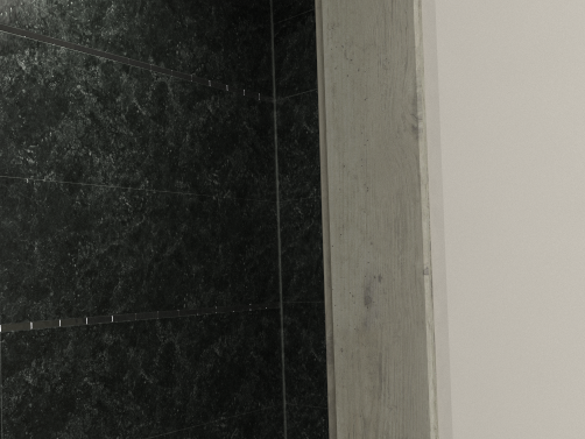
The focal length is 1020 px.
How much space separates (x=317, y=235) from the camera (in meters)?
5.42

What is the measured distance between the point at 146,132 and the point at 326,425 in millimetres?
1747

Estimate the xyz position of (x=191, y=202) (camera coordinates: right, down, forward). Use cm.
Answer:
(-46, -8, 509)

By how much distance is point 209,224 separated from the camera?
5.20 metres

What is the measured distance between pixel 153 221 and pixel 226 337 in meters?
0.78

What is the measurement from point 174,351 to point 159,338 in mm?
126

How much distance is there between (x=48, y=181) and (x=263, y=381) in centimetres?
176

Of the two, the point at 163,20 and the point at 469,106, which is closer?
the point at 469,106

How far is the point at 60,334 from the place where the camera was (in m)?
4.31

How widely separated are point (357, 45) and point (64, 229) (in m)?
2.92

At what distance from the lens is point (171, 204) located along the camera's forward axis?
496 cm

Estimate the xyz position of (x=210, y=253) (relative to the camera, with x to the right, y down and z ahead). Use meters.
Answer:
(-0.39, 0.17, 5.19)

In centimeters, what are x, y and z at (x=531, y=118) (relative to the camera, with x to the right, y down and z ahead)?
(35, -15, 148)

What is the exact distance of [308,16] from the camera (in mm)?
5505

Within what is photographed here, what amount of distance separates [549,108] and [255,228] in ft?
13.5

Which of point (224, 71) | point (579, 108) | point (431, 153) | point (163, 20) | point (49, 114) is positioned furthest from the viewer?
point (224, 71)

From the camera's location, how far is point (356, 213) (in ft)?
5.36

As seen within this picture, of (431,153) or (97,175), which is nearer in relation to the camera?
(431,153)

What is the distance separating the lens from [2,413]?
4044 millimetres

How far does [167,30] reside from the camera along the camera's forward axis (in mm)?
5005

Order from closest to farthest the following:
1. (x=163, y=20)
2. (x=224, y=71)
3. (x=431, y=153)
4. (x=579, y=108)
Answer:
(x=579, y=108)
(x=431, y=153)
(x=163, y=20)
(x=224, y=71)

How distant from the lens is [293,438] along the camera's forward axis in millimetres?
5611

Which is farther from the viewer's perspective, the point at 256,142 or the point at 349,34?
the point at 256,142
